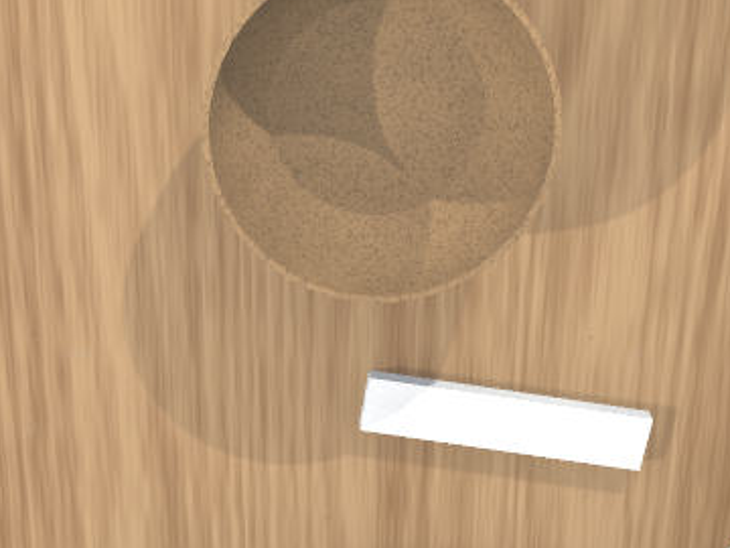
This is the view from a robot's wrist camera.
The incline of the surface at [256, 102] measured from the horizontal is 49 deg.
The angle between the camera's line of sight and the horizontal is 72 deg.
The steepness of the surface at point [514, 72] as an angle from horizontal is 58 deg.
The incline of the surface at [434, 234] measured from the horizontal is 56 deg.
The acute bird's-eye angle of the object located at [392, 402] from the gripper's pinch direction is 10 deg.
